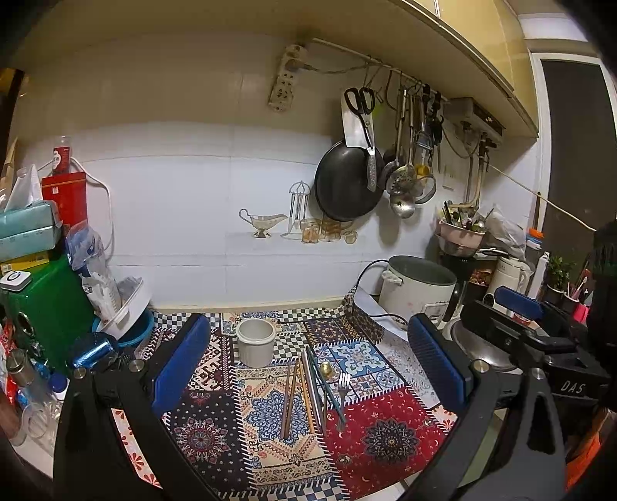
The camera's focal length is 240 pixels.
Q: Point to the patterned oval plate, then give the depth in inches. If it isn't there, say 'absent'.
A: absent
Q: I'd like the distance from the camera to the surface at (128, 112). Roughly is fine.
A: 15 in
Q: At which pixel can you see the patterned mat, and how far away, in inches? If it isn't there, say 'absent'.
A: (216, 435), 12 in
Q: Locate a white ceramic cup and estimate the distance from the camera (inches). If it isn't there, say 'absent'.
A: (255, 347), 19 in
